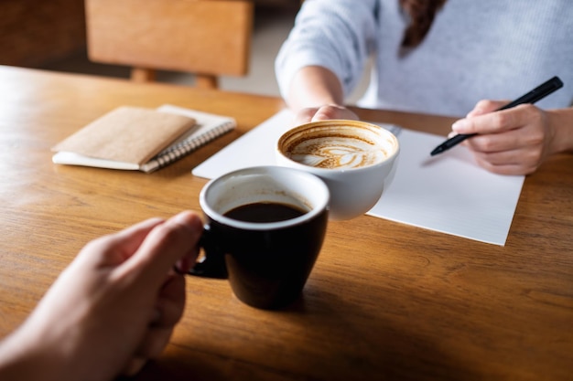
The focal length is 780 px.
How far is the white sheet of paper seen at (410, 184) located from the black coffee mug seen at (263, 232)?
(A) 24 cm
(B) 14 cm

(A) 24 cm

need distance the black pen seen at (517, 101) to pixel (76, 284)
(A) 46 cm
(B) 212 cm
(C) 99 cm
(D) 22 cm

(A) 46 cm

Say the depth of the white sheet of paper seen at (410, 184).
(A) 112 cm
(B) 70 cm

(B) 70 cm

Looking at this photo, what's the depth of pixel (479, 252)?
(A) 120 cm
(B) 62 cm
(C) 233 cm

(B) 62 cm

